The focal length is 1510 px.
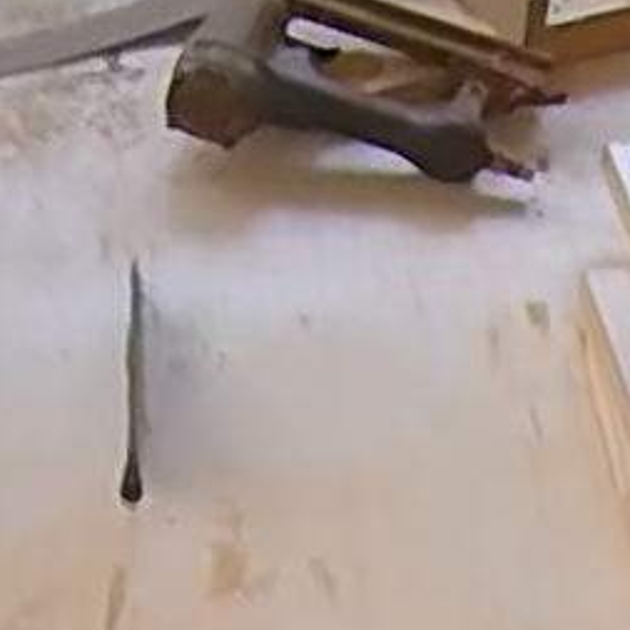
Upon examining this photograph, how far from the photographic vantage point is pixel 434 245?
0.910m

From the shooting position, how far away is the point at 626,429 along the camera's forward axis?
0.783m

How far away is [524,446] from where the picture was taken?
0.777 meters

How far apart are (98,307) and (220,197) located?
0.429 ft

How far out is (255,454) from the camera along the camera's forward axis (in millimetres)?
766

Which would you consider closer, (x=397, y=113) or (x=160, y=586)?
(x=160, y=586)

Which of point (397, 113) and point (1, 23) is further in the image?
point (1, 23)

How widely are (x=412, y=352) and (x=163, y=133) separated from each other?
0.240 metres

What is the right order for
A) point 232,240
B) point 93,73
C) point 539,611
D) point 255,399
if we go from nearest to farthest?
point 539,611, point 255,399, point 232,240, point 93,73

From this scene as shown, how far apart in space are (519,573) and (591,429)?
10.2 centimetres

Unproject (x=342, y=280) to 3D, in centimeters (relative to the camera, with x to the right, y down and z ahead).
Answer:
(1.6, -2.0, 88.5)

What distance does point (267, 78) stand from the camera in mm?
899

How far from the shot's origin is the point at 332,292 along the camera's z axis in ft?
2.874

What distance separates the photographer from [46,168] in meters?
0.927

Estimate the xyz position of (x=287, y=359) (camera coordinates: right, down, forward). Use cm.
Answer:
(-1.5, 2.4, 82.4)

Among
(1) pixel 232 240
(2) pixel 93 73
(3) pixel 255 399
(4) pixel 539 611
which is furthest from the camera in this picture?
(2) pixel 93 73

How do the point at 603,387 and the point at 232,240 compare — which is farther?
the point at 232,240

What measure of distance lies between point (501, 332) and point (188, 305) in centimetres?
17.6

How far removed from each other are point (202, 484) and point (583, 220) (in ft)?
1.021

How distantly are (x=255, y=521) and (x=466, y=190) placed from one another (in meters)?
0.305

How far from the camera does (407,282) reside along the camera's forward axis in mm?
884

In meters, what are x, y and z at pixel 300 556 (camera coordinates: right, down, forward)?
(-0.007, 0.114, 0.727)

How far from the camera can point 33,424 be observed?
0.774 meters
